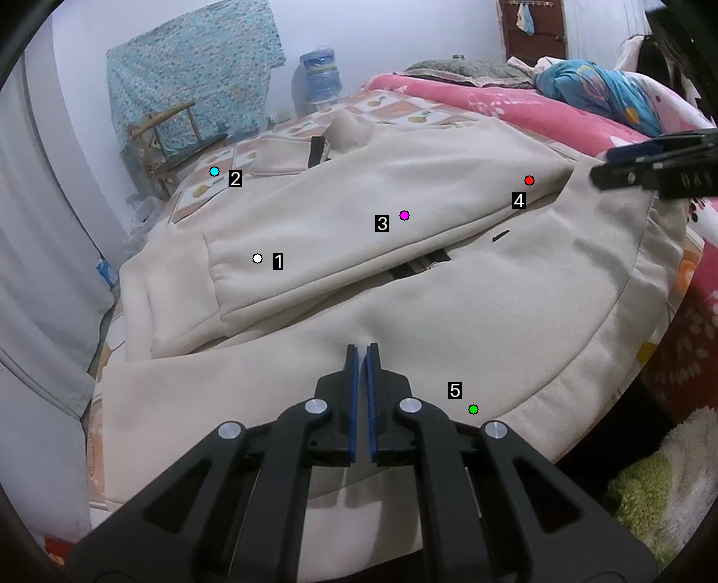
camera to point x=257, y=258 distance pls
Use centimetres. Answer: About 18.2 cm.
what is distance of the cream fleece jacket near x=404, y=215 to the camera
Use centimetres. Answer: About 19.2 cm.
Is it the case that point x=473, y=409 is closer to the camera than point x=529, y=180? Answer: Yes.
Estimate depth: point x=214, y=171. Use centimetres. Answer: About 43.8 cm.
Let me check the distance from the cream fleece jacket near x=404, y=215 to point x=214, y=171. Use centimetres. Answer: About 42.9 cm.
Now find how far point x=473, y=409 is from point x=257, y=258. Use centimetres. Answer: About 16.0 cm.
